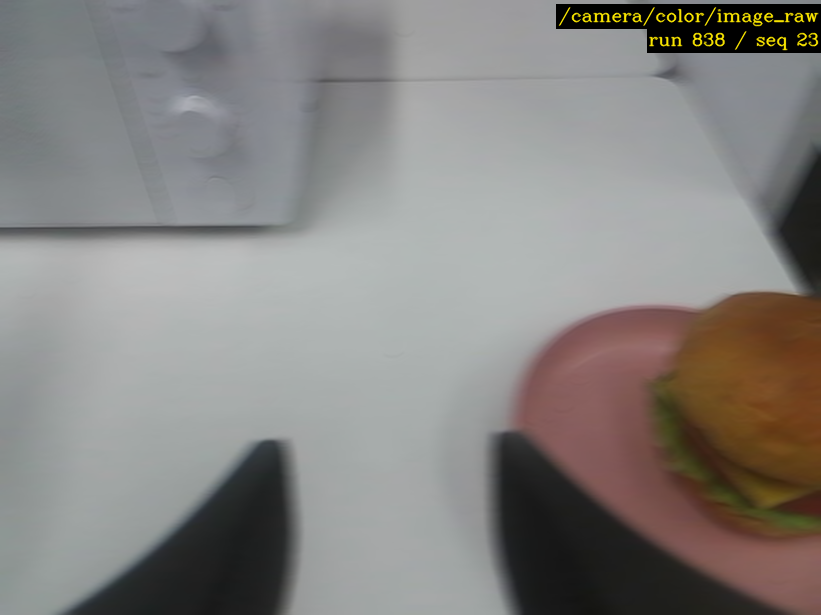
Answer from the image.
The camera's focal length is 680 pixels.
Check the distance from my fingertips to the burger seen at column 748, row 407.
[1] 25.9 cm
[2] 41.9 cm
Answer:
[1] 25.9 cm
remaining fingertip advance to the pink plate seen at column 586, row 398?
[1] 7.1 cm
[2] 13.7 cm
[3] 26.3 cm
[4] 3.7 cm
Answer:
[3] 26.3 cm
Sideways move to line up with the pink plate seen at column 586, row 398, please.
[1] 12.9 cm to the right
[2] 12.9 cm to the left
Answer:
[1] 12.9 cm to the right
